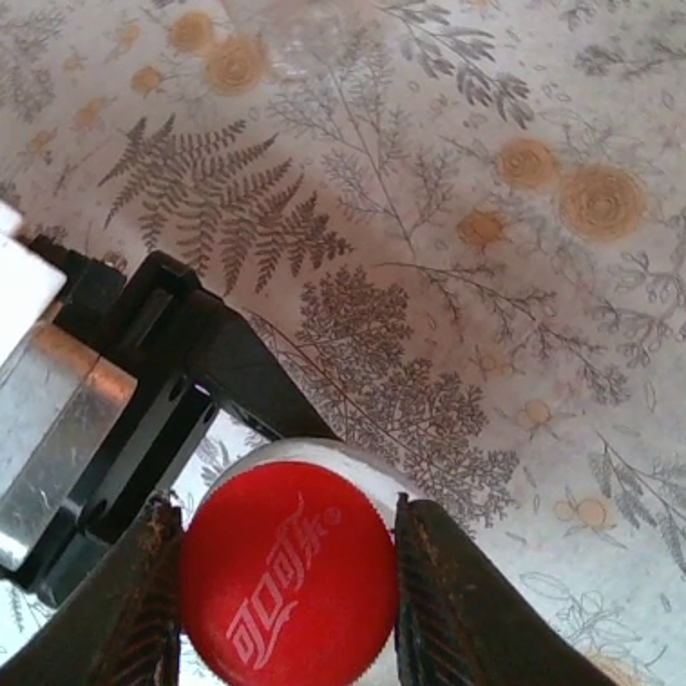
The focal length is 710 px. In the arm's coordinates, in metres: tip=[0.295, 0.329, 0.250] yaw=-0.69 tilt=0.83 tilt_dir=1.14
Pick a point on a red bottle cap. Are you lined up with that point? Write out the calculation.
Red bottle cap: at (286, 576)
Spot straight below the gripper: (285, 541)
Offset right in the image ≈ 0.002 m
Offset up in the image ≈ -0.004 m
Image right, in the arm's axes = (cos(yaw), sin(yaw)) = (cos(-0.69), sin(-0.69)) = (0.771, -0.637)
Image up, in the arm's axes = (-sin(yaw), cos(yaw)) = (0.637, 0.771)
Move = offset right × image right + offset up × image up = 0.002 × (0.771, -0.637) + (-0.004) × (0.637, 0.771) = (-0.001, -0.004) m
Target = tip + move = (0.295, 0.329) + (-0.001, -0.004) = (0.294, 0.325) m
Distance to move = √((-0.001)² + (-0.004)²) = 0.004 m
Lined up (within 0.02 m)? 0.004 < 0.02, so yes
